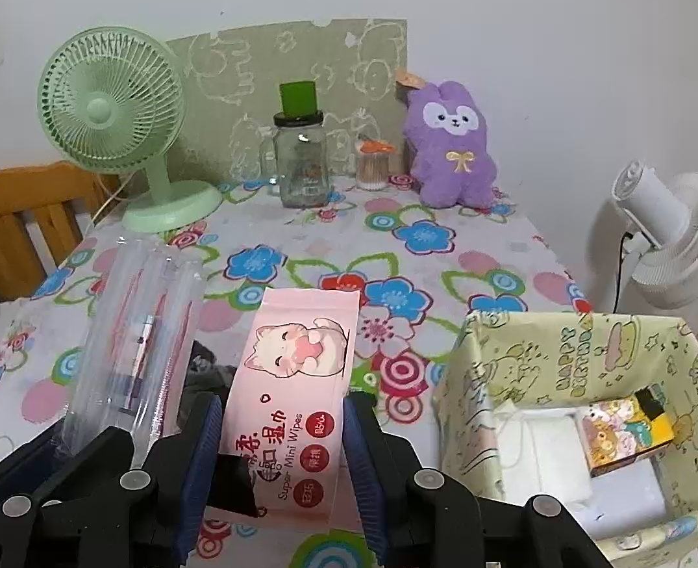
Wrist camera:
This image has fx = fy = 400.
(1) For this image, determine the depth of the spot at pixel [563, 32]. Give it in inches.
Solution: 21.5 inches
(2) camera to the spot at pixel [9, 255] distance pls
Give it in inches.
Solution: 28.0 inches
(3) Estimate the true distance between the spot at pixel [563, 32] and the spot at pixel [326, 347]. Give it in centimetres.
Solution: 75.5 centimetres
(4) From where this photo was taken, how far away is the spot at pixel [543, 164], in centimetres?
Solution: 69.6 centimetres
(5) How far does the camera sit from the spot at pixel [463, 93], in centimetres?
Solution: 59.3 centimetres
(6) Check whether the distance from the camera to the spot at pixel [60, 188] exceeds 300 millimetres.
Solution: yes
